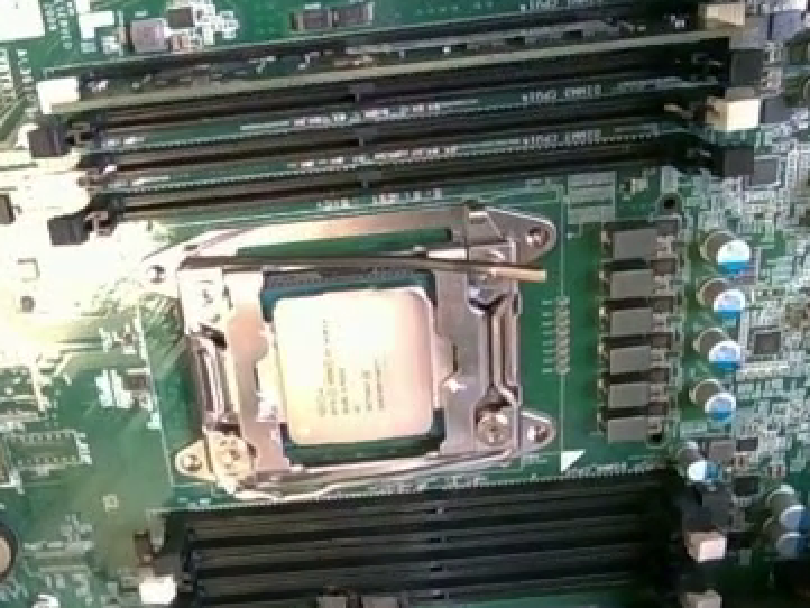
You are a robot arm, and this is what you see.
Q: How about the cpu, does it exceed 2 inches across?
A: No
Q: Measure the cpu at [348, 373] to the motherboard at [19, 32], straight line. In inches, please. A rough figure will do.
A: 4 inches
